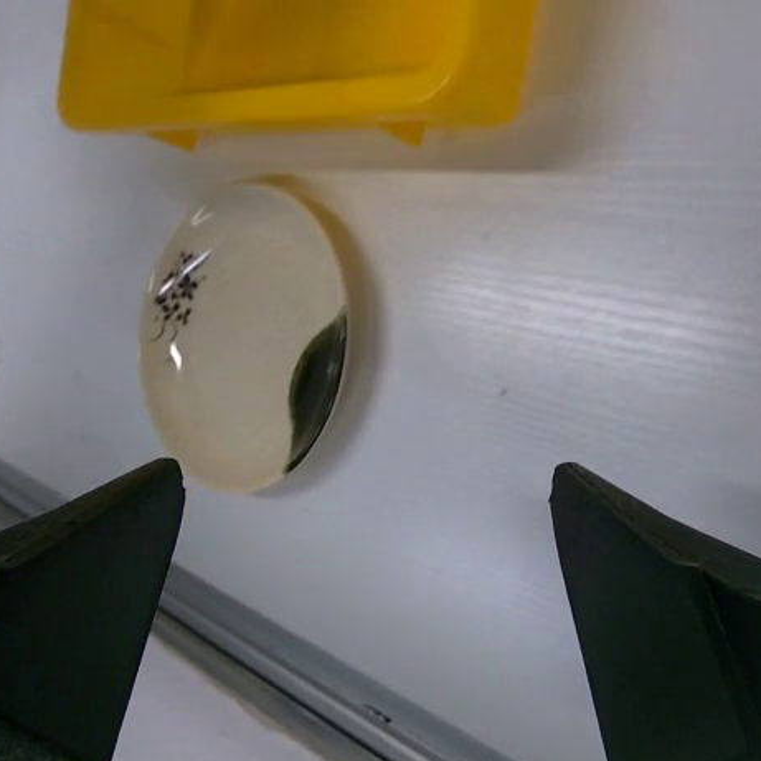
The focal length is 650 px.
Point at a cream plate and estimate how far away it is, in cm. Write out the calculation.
Position in the image: (245, 304)
Edges: (243, 184), (243, 491)
Size in the image = 491 - 184 = 307 px
Physical size ≈ 15.5 cm
Distance = focal length · physical size / size in the image = 650 · 15.5 / 307 = 32.8 cm
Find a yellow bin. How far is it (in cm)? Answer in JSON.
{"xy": [174, 70], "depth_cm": 35.4}
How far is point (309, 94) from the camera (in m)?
0.226
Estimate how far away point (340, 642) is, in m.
0.294
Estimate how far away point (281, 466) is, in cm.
30.4
